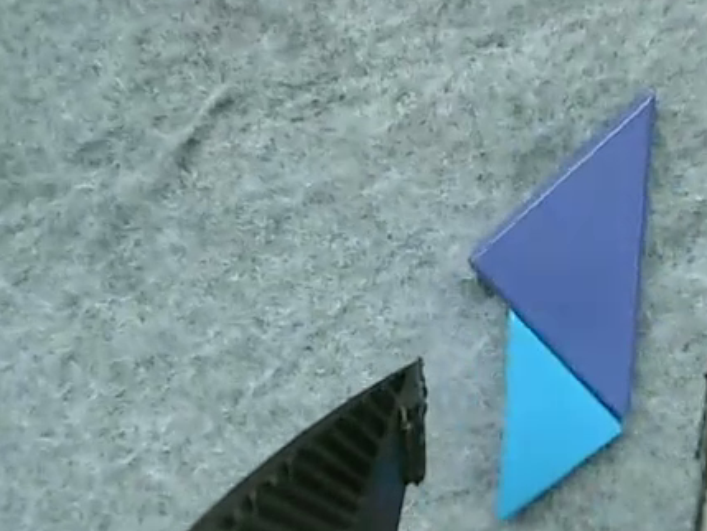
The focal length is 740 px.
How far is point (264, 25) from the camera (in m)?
0.15
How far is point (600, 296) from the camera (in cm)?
14.6
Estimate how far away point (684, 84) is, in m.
0.14
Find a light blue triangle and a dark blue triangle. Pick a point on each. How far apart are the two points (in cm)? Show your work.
Light blue triangle: at (544, 421), depth ≈ 15.4 cm
Dark blue triangle: at (582, 253), depth ≈ 14.5 cm
Gap in the image plane ≈ 3.5 cm
Depth gap = 15.4 - 14.5 = 0.9 cm
Total distance = sqrt(gap in the image plane^2 + depth gap^2) = sqrt(3.5^2 + 0.9^2) = 3.6 cm
